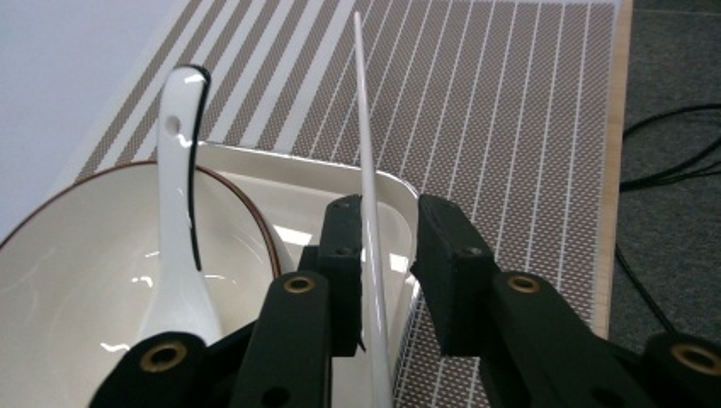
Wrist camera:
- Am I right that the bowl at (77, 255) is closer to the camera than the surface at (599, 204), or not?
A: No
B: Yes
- B
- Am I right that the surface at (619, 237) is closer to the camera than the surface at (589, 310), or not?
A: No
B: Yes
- A
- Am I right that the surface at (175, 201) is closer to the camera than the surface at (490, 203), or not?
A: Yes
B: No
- A
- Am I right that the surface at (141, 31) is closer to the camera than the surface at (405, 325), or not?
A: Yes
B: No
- B
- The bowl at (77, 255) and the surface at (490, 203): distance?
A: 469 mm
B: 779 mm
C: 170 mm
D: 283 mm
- C
